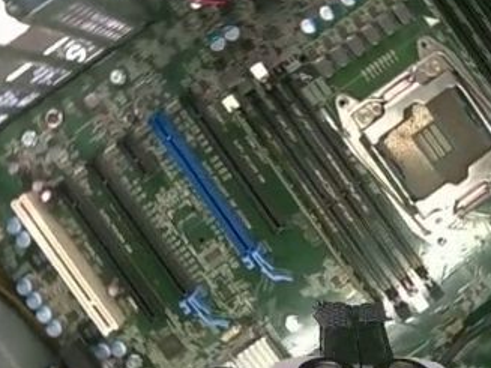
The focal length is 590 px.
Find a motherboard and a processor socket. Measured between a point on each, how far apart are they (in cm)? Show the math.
Motherboard: pixel (364, 126), depth ≈ 32.4 cm
Processor socket: pixel (428, 134), depth ≈ 32.9 cm
Offset in the image plane ≈ 3.7 cm
Depth offset = 32.9 − 32.4 = 0.5 cm
Straight-line distance = √(offset in the image plane² + depth offset²) = √(3.7² + 0.5²) = 3.7 cm
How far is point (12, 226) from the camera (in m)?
0.314
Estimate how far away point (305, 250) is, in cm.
32.7
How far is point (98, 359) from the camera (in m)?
0.317
